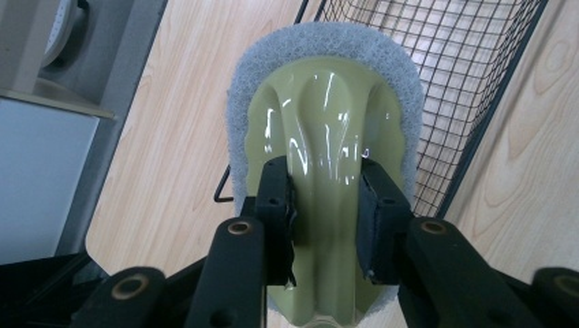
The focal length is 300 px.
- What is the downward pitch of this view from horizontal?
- Approx. 65°
